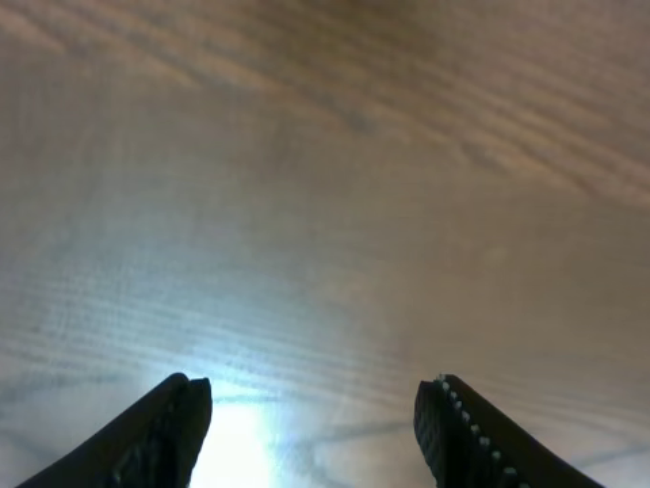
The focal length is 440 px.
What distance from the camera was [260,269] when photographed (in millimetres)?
277

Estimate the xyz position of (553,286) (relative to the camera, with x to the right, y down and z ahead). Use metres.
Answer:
(0.166, 0.031, 0.322)

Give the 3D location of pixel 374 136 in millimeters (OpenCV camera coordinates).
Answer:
(31, -68, 277)

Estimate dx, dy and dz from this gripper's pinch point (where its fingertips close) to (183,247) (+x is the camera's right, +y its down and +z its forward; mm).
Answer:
(-83, -32, 170)

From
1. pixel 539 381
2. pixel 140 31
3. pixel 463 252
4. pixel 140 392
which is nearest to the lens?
pixel 140 31

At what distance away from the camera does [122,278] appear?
26.1 centimetres

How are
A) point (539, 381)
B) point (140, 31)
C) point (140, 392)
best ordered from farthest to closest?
point (539, 381) > point (140, 392) > point (140, 31)

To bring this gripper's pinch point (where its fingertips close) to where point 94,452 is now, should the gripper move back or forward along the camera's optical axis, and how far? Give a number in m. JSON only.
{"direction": "back", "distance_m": 0.034}

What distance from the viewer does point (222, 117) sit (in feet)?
0.844

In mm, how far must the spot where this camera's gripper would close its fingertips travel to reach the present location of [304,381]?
209

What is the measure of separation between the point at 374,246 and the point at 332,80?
10.6 centimetres

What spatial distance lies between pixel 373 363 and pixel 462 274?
0.087 metres

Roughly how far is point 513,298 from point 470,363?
5.6cm

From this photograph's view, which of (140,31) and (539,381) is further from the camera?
(539,381)

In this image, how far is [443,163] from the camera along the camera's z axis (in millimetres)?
290

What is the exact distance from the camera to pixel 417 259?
297mm

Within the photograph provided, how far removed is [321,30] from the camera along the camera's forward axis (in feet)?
0.855

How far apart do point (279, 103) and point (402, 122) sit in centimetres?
7.9

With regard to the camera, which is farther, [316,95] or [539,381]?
[539,381]

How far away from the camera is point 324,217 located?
11.00 inches

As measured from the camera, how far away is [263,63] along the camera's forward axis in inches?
10.12

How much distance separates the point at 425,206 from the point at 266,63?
0.135m

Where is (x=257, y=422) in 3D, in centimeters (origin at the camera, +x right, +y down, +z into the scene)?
(-4.5, 11.9, 29.3)

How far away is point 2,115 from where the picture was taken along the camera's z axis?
0.234 metres

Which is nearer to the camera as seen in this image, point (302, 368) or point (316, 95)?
point (316, 95)

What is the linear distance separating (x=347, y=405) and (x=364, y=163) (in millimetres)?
165

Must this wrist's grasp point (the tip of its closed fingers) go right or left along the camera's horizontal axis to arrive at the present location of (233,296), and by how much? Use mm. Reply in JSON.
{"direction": "left", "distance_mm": 54}
